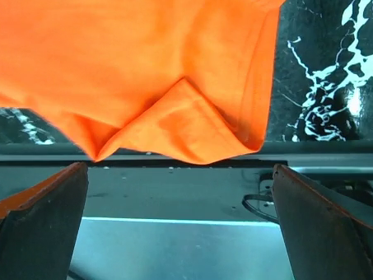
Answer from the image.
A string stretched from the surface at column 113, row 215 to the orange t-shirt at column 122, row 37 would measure 12.6 inches.
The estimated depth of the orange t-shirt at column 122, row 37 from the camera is 10.2 inches.
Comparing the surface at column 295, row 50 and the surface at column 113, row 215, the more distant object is the surface at column 113, row 215.
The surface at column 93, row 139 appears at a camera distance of 13.3 inches.
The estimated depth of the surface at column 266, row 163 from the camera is 15.0 inches.
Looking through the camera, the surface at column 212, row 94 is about 11.9 inches away.
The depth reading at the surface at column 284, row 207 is 5.3 inches.
